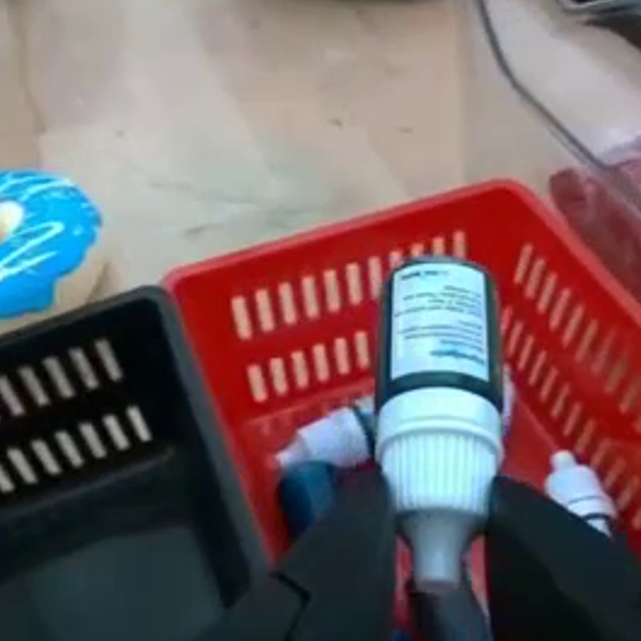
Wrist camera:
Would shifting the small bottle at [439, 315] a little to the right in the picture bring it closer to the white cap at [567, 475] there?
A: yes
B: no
A: yes
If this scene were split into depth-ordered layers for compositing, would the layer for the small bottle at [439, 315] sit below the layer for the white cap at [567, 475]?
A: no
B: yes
A: no
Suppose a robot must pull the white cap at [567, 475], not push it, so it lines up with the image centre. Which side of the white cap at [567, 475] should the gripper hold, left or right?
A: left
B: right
A: left
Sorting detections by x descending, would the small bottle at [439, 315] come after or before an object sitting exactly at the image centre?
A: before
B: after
A: before
